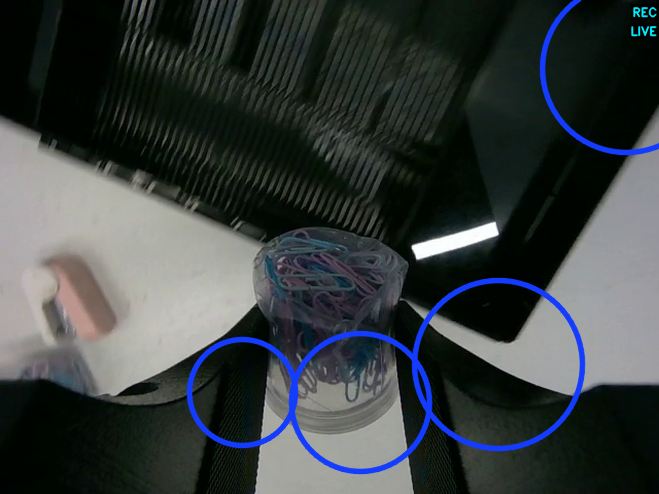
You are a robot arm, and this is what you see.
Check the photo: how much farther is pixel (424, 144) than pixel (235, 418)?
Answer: Roughly 16.4 cm.
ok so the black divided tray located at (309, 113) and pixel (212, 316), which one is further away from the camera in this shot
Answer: I'd go with pixel (212, 316).
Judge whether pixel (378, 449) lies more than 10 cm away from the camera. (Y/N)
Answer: Y
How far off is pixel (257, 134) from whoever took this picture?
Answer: It's 25.6 cm away.
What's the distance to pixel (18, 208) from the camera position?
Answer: Approximately 28.9 cm.
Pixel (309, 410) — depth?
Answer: Pixel (309, 410) sits about 13.8 cm away.
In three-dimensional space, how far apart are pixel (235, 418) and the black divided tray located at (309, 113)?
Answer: Estimated: 20.4 cm.
